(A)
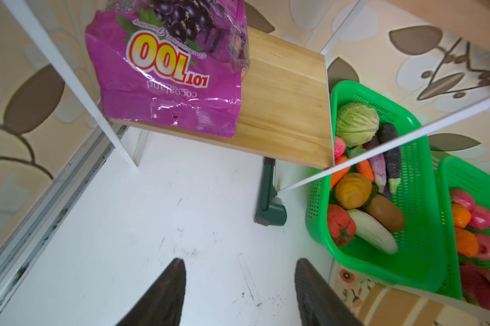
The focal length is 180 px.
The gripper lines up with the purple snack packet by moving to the left.
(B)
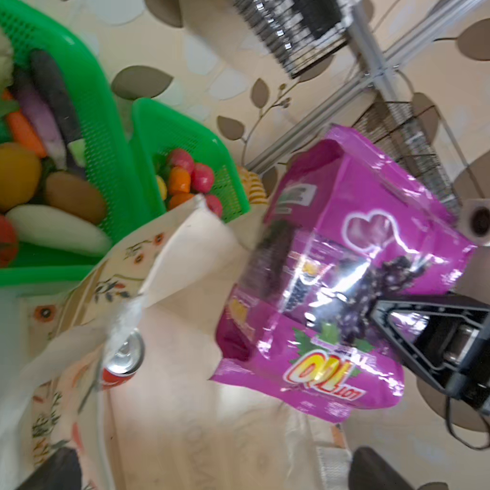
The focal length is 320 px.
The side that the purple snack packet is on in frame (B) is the right.
